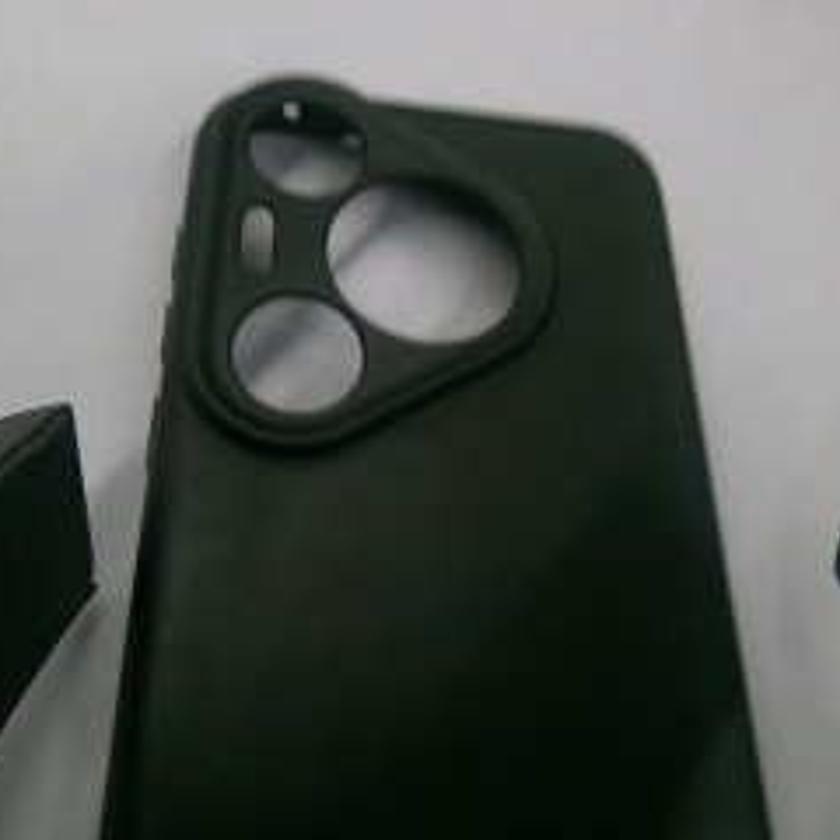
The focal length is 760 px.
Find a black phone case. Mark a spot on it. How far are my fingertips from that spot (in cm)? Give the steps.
Where the fingertips would meet: pixel (449, 433), depth ≈ 11.2 cm
Black phone case: pixel (428, 656), depth ≈ 9.1 cm
Ahead = object depth − fingertip depth = 9.1 − 11.2 = -2.1 cm
Right of the fingertips ≈ -0.4 cm
Down from the fingertips ≈ 2.6 cm
Distance = √(ahead² + right² + down²) = √((-2.1)² + (-0.4)² + 2.6²) = 3.4 cm
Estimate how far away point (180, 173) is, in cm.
12.7
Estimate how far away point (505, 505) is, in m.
0.10
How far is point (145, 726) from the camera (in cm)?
8.4
